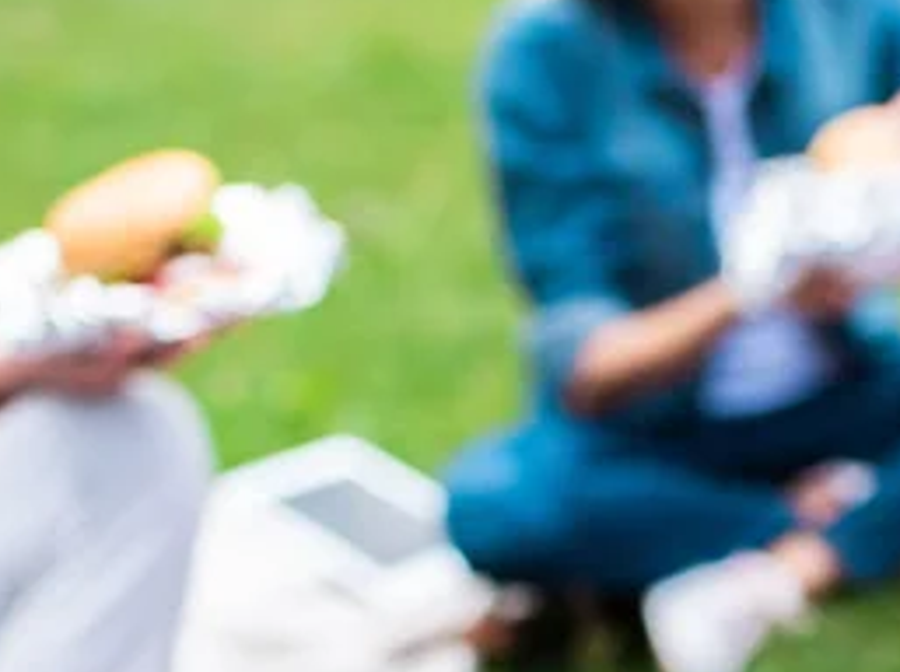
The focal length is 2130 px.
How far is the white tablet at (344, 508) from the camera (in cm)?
348.2
